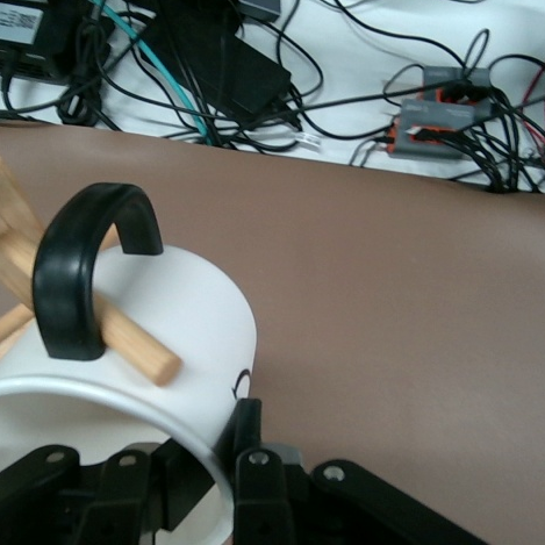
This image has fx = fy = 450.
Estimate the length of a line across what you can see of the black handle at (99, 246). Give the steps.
True span: about 5.3 cm
Edge pixels: (44, 343), (135, 186)
Span in pixels = sqrt((135 - 44)^2 + (343 - 186)^2) = 181 px
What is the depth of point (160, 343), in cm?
12.4
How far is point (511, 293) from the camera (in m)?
0.520
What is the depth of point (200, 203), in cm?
50.8
